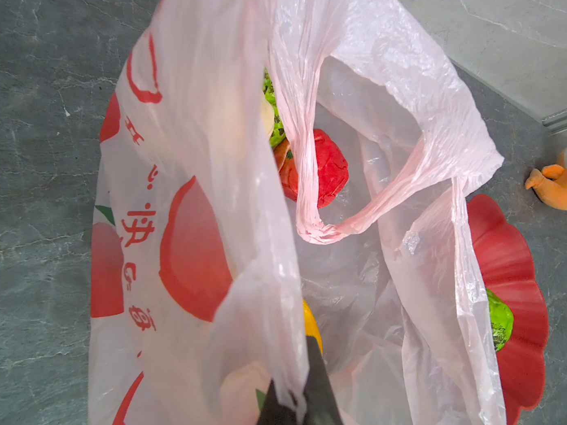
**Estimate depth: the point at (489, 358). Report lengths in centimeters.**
15 cm

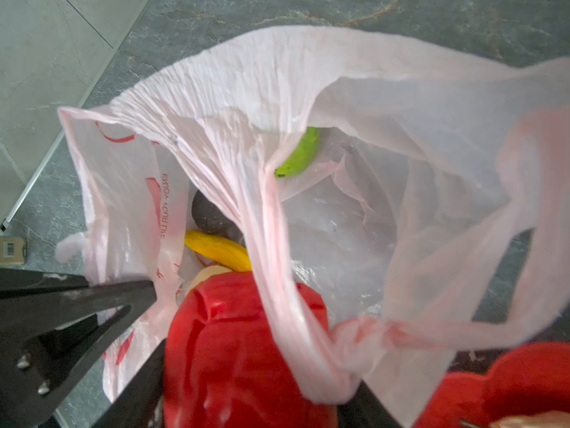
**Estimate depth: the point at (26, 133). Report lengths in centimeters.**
36 cm

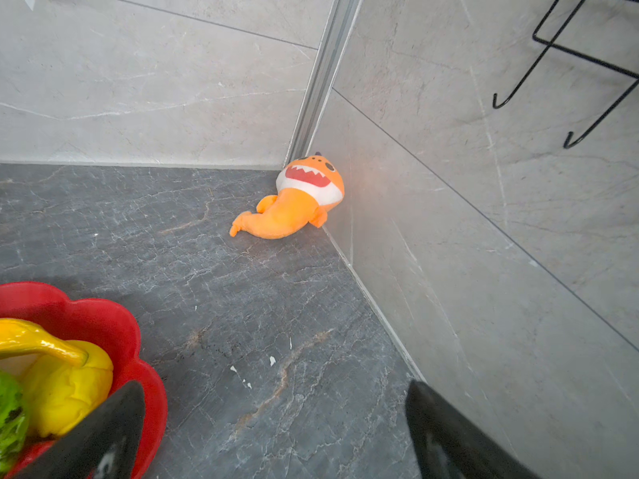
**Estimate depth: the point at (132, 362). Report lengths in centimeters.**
22 cm

